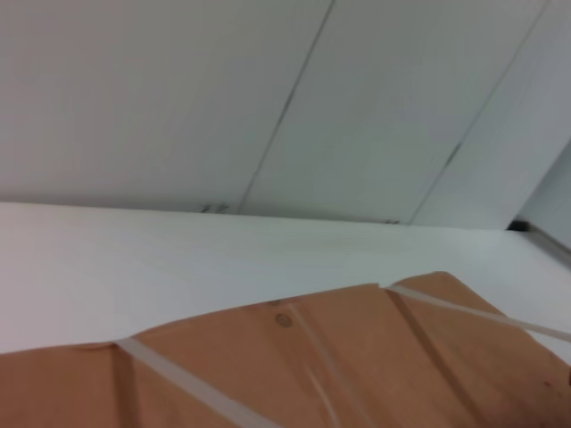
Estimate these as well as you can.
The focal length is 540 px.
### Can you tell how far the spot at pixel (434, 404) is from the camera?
0.577 m

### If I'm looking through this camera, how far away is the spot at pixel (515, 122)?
1.041 m

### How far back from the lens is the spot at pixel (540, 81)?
0.995 m

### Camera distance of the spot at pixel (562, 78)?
1.029 m

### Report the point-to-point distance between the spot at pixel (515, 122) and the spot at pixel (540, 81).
0.085 m

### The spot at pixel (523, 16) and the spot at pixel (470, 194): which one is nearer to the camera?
The spot at pixel (523, 16)

